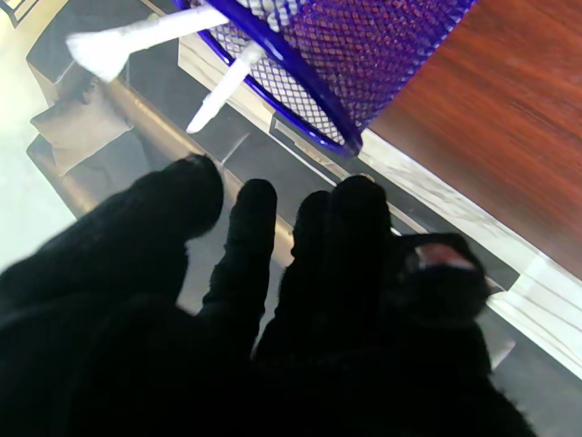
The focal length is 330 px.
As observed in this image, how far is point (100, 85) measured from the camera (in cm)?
59.5

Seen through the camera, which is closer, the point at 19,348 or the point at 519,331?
the point at 19,348

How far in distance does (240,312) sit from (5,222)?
0.647m

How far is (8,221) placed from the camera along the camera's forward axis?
1.769 ft

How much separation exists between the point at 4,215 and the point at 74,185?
0.465 feet

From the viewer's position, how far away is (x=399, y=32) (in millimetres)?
101

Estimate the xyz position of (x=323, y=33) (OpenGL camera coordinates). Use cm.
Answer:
(0.9, 5.1, -9.2)

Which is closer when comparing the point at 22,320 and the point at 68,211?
the point at 22,320

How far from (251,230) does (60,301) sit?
67 millimetres

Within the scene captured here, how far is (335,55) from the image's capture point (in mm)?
94

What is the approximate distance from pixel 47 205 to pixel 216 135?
0.320 m

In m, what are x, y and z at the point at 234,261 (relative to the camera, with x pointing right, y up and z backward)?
(-0.020, -0.015, -0.115)

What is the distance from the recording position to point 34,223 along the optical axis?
0.533 m

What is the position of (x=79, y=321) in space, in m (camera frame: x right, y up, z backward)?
(-0.036, -0.017, -0.053)

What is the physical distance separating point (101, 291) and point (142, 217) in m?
0.018

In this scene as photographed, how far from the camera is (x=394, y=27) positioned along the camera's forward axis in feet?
0.327

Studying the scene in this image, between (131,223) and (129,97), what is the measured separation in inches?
24.36

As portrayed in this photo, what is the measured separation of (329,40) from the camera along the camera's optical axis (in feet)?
0.304

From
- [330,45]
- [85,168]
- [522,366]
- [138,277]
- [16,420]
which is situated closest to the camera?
[16,420]

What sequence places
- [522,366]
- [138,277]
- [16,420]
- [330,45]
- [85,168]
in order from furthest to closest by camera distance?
1. [85,168]
2. [522,366]
3. [330,45]
4. [138,277]
5. [16,420]

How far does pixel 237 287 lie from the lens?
0.115 m

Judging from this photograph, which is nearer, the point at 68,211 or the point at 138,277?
the point at 138,277

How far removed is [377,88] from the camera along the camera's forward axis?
0.105 meters
